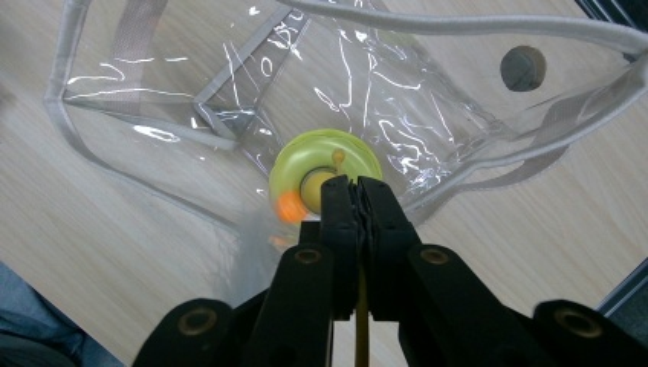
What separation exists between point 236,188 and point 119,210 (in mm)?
120

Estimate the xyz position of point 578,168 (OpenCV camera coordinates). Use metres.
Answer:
(0.275, -0.015, 0.355)

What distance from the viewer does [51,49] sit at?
1.045 ft

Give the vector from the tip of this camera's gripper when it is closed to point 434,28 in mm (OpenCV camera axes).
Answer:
(41, -76, 36)

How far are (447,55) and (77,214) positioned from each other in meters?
0.41

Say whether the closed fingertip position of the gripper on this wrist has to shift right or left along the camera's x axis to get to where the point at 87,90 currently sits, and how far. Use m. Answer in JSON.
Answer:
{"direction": "left", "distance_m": 0.186}

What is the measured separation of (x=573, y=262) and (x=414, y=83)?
0.26 metres

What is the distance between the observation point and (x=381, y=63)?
13.23 inches

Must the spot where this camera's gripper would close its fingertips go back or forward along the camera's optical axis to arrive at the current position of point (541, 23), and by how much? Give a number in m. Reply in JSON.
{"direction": "forward", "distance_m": 0.026}

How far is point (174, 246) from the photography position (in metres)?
0.34

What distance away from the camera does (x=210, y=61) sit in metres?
0.33

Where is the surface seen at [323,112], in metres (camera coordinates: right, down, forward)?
(0.000, -0.072, 0.337)

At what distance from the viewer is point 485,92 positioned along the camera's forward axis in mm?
344

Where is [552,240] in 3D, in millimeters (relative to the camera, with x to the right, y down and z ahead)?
(250, 63, 360)

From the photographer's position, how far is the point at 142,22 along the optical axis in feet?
0.84

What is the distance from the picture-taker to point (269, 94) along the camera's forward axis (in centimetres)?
33.2

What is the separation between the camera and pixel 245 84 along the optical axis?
0.33 meters

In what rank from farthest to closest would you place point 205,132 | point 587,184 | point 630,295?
point 630,295
point 587,184
point 205,132

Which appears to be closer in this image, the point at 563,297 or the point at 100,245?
the point at 100,245

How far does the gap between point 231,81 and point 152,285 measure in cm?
22.5

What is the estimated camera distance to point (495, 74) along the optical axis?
344mm

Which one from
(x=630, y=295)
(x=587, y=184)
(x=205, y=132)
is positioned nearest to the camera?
(x=205, y=132)

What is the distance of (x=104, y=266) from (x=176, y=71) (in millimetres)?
214

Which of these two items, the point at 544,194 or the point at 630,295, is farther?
the point at 630,295

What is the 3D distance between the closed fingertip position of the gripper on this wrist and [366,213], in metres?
0.02

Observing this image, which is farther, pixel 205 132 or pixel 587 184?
pixel 587 184

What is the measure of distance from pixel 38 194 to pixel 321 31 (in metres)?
0.33
